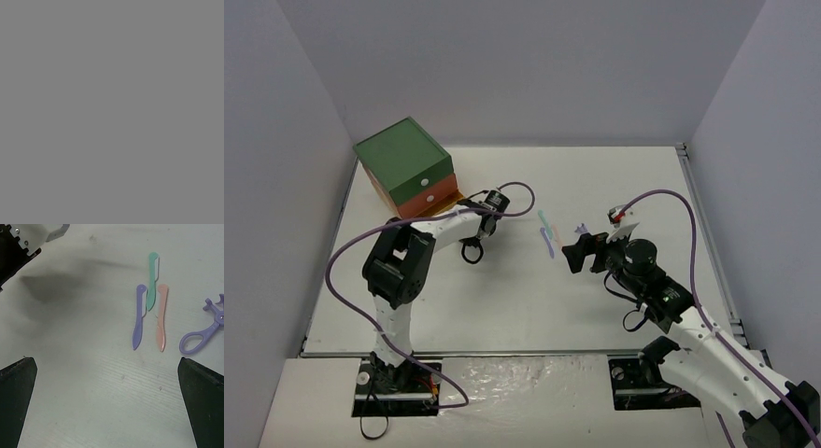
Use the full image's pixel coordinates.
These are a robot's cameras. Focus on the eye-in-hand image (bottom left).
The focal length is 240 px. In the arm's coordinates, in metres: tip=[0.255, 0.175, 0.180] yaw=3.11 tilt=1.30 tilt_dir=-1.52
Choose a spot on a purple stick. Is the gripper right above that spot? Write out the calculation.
Purple stick: at (139, 318)
Going straight down, the gripper lands at: (148, 401)
Gap right in the image: about -0.005 m
Gap up in the image: about 0.119 m
Image right, in the arm's axes = (cos(yaw), sin(yaw)) = (cos(3.11), sin(3.11)) = (-1.000, 0.032)
Image up, in the arm's axes = (-sin(yaw), cos(yaw)) = (-0.032, -1.000)
Move = gap right * image right + gap up * image up = -0.005 * (-1.000, 0.032) + 0.119 * (-0.032, -1.000) = (0.001, -0.119) m
Goal = tip + move = (0.255, 0.175) + (0.001, -0.119) = (0.256, 0.056) m
Length of the move = sqrt(0.001^2 + (-0.119)^2) = 0.119 m
Lined up (within 0.02 m)? 0.119 >= 0.02, so no
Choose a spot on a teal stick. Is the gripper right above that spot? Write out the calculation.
Teal stick: at (153, 282)
Going straight down, the gripper lands at: (148, 401)
Gap right in the image: about 0.020 m
Gap up in the image: about 0.177 m
Image right, in the arm's axes = (cos(yaw), sin(yaw)) = (cos(3.11), sin(3.11)) = (-1.000, 0.032)
Image up, in the arm's axes = (-sin(yaw), cos(yaw)) = (-0.032, -1.000)
Move = gap right * image right + gap up * image up = 0.020 * (-1.000, 0.032) + 0.177 * (-0.032, -1.000) = (-0.026, -0.176) m
Goal = tip + move = (0.255, 0.175) + (-0.026, -0.176) = (0.229, -0.001) m
Length of the move = sqrt((-0.026)^2 + (-0.176)^2) = 0.178 m
Lined up (within 0.02 m)? 0.178 >= 0.02, so no
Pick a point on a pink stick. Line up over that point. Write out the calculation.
Pink stick: at (161, 318)
Going straight down, the gripper lands at: (148, 401)
Gap right in the image: about 0.027 m
Gap up in the image: about 0.113 m
Image right, in the arm's axes = (cos(yaw), sin(yaw)) = (cos(3.11), sin(3.11)) = (-1.000, 0.032)
Image up, in the arm's axes = (-sin(yaw), cos(yaw)) = (-0.032, -1.000)
Move = gap right * image right + gap up * image up = 0.027 * (-1.000, 0.032) + 0.113 * (-0.032, -1.000) = (-0.031, -0.112) m
Goal = tip + move = (0.255, 0.175) + (-0.031, -0.112) = (0.224, 0.063) m
Length of the move = sqrt((-0.031)^2 + (-0.112)^2) = 0.116 m
Already lined up (within 0.02 m)? 0.116 >= 0.02, so no
